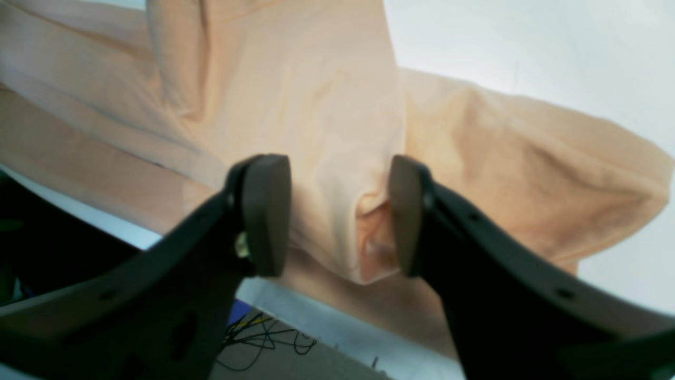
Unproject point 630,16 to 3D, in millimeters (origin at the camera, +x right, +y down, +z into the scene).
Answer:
(150, -89, 145)

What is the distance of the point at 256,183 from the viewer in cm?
8.4

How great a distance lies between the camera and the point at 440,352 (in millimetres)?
170

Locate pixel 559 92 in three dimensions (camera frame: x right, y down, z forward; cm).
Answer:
(11.9, -5.3, 15.5)

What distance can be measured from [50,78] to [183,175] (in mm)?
118

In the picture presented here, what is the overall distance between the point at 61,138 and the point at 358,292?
26.8 cm

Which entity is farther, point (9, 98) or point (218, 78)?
point (9, 98)

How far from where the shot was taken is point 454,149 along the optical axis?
0.144 meters

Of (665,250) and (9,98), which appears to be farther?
(9,98)

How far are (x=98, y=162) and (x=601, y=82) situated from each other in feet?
1.112

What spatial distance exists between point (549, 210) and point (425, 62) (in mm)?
103

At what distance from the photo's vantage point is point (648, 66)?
144 mm

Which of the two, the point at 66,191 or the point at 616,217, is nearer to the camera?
the point at 616,217

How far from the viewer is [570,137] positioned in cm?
14.2

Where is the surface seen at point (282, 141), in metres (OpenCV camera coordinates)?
(-0.031, -0.028, 0.162)

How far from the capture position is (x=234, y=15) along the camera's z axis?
16.8cm

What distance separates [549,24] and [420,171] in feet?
0.450

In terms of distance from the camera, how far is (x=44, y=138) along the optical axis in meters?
0.239

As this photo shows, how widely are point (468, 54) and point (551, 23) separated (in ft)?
0.143

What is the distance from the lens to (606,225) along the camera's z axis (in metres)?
0.132

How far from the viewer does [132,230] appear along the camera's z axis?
0.724ft
